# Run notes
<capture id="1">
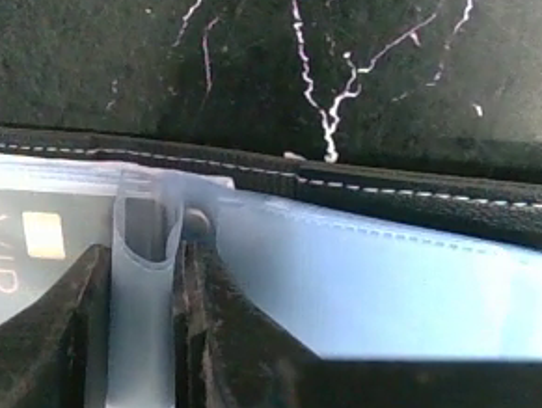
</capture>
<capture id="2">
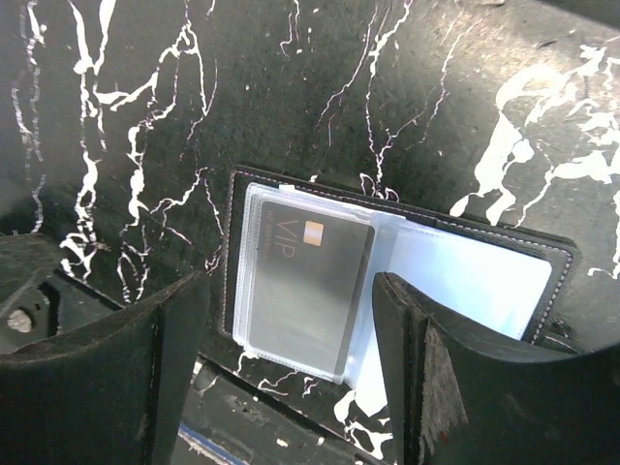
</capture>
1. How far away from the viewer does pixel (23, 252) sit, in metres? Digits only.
0.247
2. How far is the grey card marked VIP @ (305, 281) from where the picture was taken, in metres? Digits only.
0.193
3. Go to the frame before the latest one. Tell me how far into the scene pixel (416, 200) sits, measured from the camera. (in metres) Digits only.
0.137
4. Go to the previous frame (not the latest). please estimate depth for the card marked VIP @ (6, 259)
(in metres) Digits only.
0.159
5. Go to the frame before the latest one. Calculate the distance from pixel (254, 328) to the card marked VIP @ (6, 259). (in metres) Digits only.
0.085
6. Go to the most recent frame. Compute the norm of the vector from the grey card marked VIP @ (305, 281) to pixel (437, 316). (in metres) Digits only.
0.103
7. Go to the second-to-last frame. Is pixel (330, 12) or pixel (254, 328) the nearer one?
pixel (254, 328)
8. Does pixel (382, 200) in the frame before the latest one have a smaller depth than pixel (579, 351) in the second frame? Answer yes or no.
yes
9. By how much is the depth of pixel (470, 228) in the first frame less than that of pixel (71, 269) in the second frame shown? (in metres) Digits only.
0.119
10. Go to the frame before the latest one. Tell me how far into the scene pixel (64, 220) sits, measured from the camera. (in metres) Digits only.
0.152
